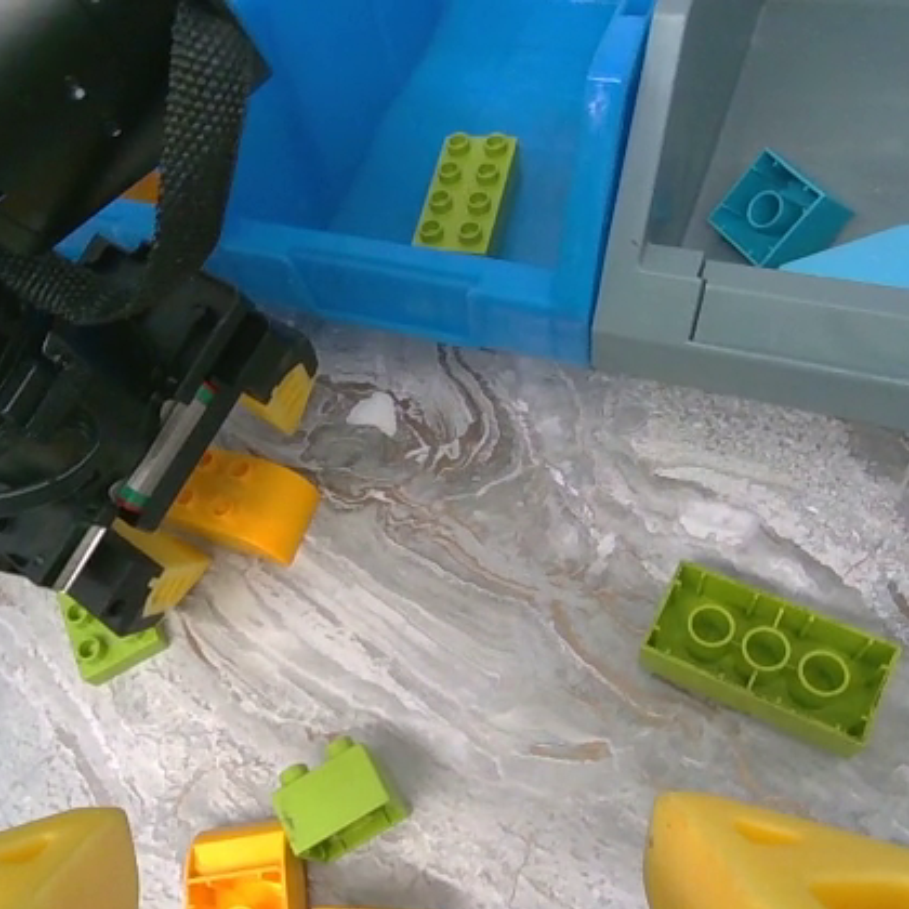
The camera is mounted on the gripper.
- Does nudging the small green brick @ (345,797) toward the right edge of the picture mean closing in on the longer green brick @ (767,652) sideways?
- Yes.
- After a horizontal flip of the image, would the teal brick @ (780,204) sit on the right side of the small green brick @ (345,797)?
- No.
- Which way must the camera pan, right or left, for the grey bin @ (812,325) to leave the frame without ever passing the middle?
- Left.
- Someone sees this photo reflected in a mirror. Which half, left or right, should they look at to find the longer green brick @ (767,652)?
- Left.
